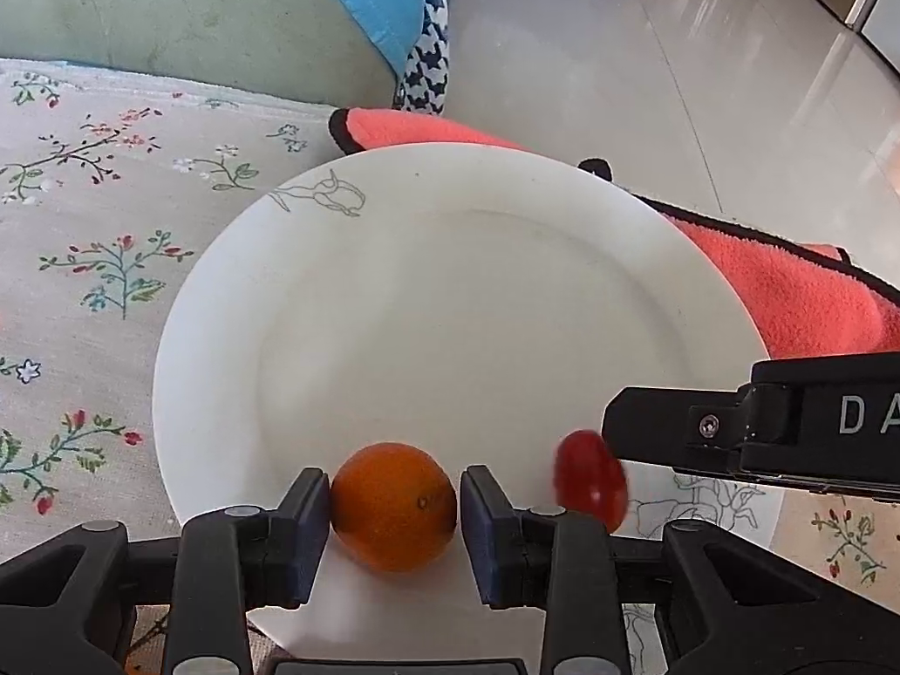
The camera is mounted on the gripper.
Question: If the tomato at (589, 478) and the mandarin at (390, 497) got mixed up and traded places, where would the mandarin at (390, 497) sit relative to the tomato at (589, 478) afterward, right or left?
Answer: Right.

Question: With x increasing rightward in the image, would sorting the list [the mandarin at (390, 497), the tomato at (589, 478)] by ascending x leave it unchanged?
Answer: Yes.

